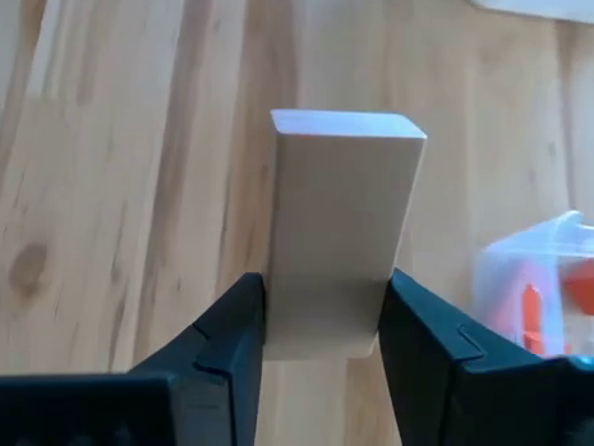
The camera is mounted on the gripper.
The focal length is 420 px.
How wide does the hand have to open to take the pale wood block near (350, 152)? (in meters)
About 0.031 m across.
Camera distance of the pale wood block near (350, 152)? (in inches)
Looks like 3.6 in.
